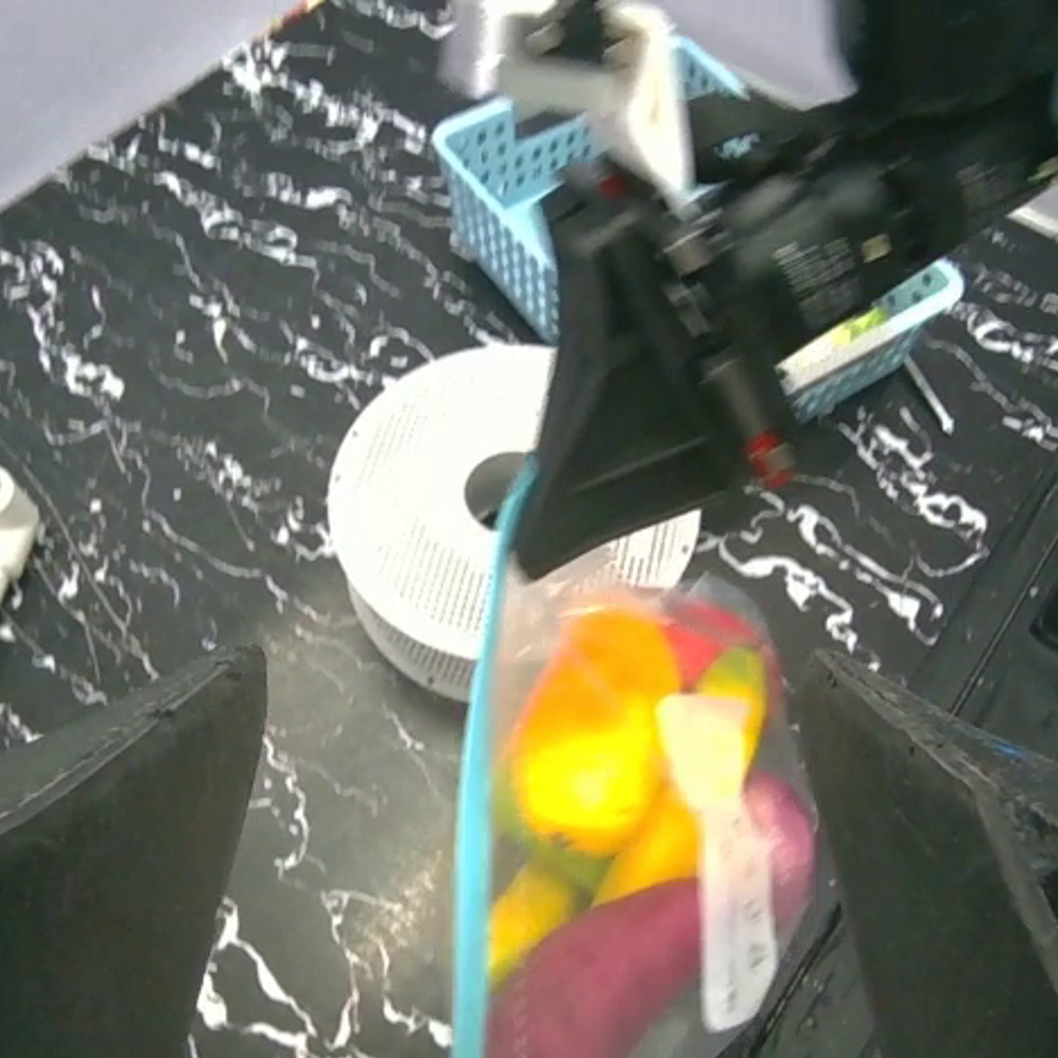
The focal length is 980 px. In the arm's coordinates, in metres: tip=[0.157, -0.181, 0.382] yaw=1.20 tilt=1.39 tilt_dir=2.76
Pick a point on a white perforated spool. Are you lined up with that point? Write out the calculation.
White perforated spool: at (457, 417)
Spot straight below the gripper: (501, 966)
Gap right in the picture ≈ -0.030 m
Gap up in the picture ≈ 0.278 m
Picture right, in the arm's axes = (cos(yaw), sin(yaw)) = (cos(1.20), sin(1.20)) = (0.362, 0.932)
Picture up, in the arm's axes = (-sin(yaw), cos(yaw)) = (-0.932, 0.362)
Move = gap right * picture right + gap up * picture up = -0.030 * (0.362, 0.932) + 0.278 * (-0.932, 0.362) = (-0.270, 0.073) m
New position = tip + move = (0.157, -0.181) + (-0.270, 0.073) = (-0.113, -0.108) m
Distance to move = sqrt((-0.270)^2 + 0.073^2) = 0.280 m
Lined up (within 0.02 m)? 0.280 >= 0.02, so no
